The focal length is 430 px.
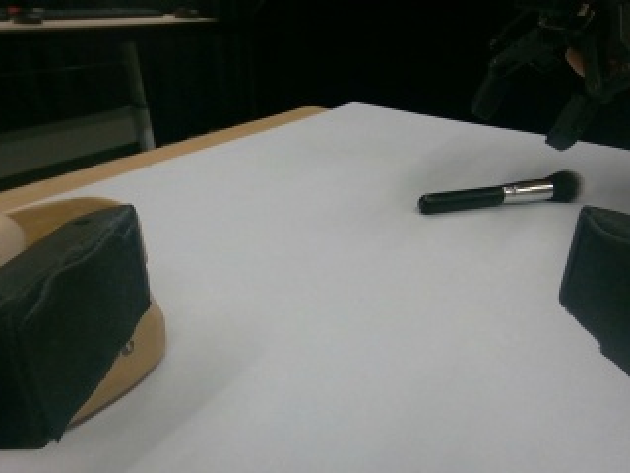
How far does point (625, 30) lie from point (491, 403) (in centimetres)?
27.5

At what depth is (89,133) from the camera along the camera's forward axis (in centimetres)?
170.3

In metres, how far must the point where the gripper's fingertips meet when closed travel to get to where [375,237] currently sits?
0.228

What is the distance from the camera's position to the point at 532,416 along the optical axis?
192mm

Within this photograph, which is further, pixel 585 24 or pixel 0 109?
pixel 0 109

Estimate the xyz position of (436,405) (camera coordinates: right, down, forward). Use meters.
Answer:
(0.057, 0.079, 0.198)

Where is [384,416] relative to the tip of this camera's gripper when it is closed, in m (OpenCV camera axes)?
(0.019, 0.080, 0.081)

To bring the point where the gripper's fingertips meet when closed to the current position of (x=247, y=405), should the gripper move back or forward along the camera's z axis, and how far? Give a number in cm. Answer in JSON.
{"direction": "forward", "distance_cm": 8.7}

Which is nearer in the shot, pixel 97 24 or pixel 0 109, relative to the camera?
pixel 97 24

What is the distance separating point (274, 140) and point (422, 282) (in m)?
0.337

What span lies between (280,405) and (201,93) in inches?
96.59

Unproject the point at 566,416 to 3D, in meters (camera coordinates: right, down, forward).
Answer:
(0.115, 0.083, 0.192)

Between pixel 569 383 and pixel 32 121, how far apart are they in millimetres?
1939

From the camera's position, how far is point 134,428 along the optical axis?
188 millimetres

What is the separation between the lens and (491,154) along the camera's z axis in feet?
1.694

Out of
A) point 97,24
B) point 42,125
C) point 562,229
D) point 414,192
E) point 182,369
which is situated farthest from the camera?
point 42,125

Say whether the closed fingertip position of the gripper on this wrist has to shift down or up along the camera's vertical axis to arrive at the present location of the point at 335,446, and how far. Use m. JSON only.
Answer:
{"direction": "down", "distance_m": 0.087}

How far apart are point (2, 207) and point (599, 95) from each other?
1.690 feet

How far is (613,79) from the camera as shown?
0.293 metres

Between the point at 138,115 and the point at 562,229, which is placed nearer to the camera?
the point at 562,229

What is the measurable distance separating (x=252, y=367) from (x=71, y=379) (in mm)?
158

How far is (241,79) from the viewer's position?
8.373 feet

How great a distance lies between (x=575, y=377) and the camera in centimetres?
21.2

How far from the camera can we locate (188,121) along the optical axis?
7.910 feet

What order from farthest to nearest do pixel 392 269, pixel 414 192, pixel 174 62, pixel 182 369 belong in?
pixel 174 62 → pixel 414 192 → pixel 392 269 → pixel 182 369

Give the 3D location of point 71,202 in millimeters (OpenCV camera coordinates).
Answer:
(-120, -17, 213)

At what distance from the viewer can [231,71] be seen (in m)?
2.485
